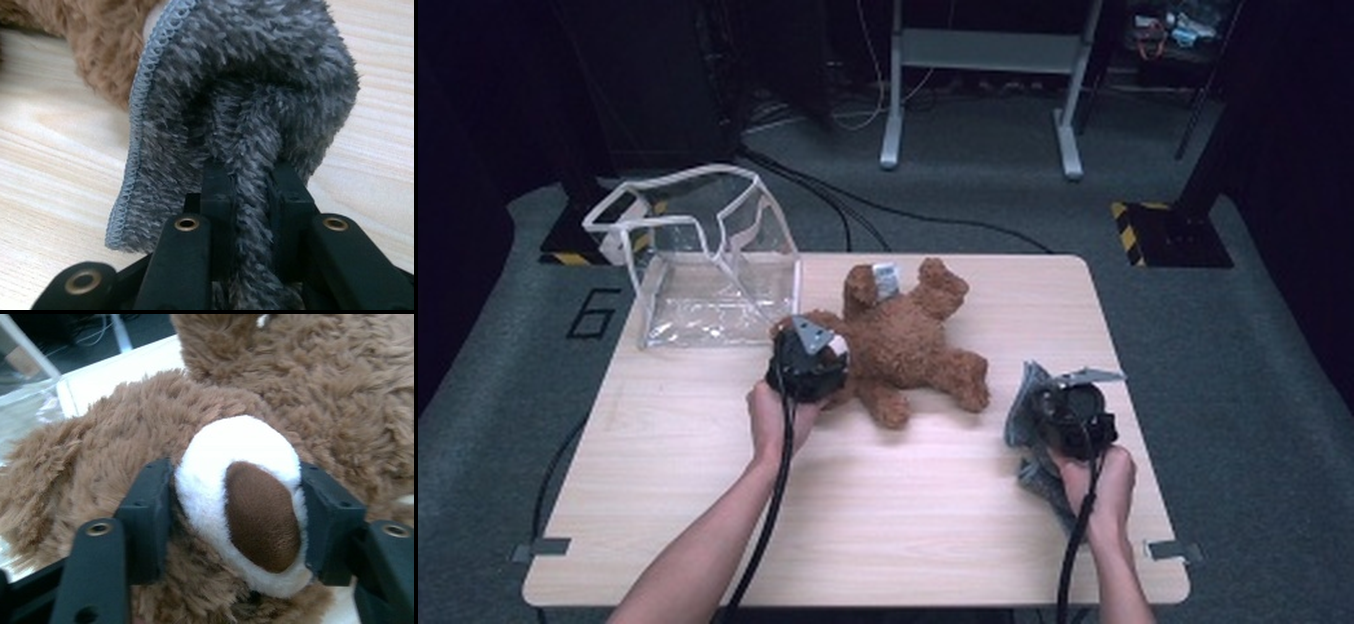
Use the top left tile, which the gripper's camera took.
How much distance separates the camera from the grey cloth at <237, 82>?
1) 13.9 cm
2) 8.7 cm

2) 8.7 cm

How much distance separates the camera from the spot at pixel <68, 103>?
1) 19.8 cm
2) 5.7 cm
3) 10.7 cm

1) 19.8 cm

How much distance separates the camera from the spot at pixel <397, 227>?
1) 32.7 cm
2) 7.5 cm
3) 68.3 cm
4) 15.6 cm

4) 15.6 cm

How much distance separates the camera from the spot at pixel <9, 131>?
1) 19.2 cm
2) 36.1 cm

1) 19.2 cm

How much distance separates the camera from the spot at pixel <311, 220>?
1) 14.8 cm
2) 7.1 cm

2) 7.1 cm

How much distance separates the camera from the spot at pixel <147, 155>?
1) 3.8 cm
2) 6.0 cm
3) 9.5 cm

3) 9.5 cm

